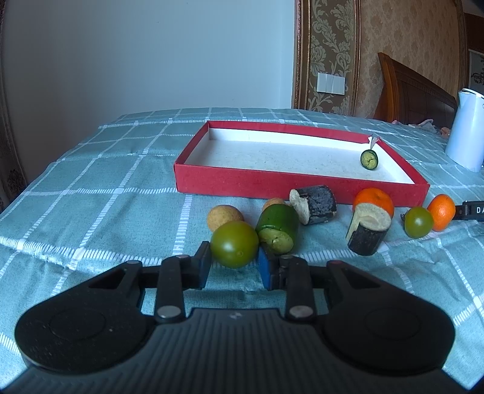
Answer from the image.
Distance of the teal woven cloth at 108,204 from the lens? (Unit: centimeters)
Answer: 22.3 cm.
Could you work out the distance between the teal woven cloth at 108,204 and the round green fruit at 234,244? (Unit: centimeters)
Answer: 16.8 cm.
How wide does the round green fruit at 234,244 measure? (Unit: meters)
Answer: 0.030 m.
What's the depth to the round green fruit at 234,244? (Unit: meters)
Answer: 0.133 m.
